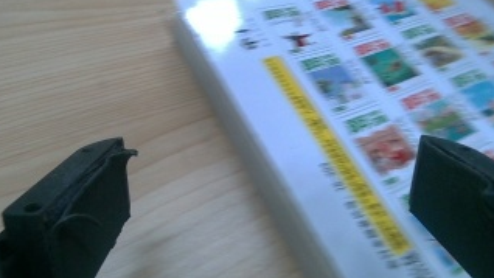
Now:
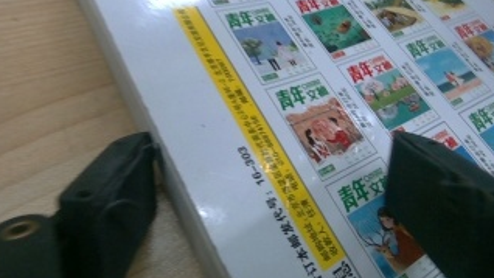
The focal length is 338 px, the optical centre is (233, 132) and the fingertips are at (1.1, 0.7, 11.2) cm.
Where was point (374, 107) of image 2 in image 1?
[427, 131]
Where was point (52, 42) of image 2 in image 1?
[164, 85]
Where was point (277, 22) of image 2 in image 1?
[341, 64]
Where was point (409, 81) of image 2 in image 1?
[456, 108]
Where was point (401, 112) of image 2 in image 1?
[452, 134]
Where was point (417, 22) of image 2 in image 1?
[459, 58]
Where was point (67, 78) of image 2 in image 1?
[178, 112]
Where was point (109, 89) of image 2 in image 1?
[210, 120]
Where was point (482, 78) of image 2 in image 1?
out of view
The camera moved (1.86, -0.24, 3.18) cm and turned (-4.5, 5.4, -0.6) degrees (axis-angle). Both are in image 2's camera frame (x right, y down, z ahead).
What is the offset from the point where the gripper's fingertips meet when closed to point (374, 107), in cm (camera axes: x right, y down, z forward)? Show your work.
Match in image 1: (427, 131)
Lens distortion: small, but there's too little parallax to triangulate reliably
Estimated depth ≈ 10.5 cm
Right of the camera = (x - centre x) · depth / focal length = (374 - 233) · 10.5 / 338 = 4.4 cm
Down from the camera = (y - centre y) · depth / focal length = (107 - 132) · 10.5 / 338 = -0.8 cm
Offset = (right, down, depth) - fingertips = (4.4, -0.8, 10.5) - (1.1, 0.7, 11.2) = (3.3, -1.5, -0.7) cm
Would closing now pinch that exact spot? maybe
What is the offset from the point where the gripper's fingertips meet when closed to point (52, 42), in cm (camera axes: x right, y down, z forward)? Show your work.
Match in image 1: (164, 85)
Lens distortion: small
Without the rotation = (164, 85) rotated by (4.5, -5.4, 0.6) degrees = (129, 55)
Shift in x = 129 - 52 = 77 px
Pixels from centre = 129 - 233 = -104 px
Depth = (focal length · move right - pixels from centre · move ahead) / shift = (338 · 1.86 - (-104) · 3.18) / 77 = (628.68 - (-330.72)) / 77 = 959.4 / 77 = 12.5 cm
Right of the camera = (x - centre x) · depth / focal length = (52 - 233) · 12.5 / 338 = -6.7 cm
Down from the camera = (y - centre y) · depth / focal length = (42 - 132) · 12.5 / 338 = -3.3 cm
Offset = (right, down, depth) - fingertips = (-6.7, -3.3, 12.5) - (1.1, 0.7, 11.2) = (-7.8, -4.0, 1.3) cm
Would closing now pinch that exact spot? no
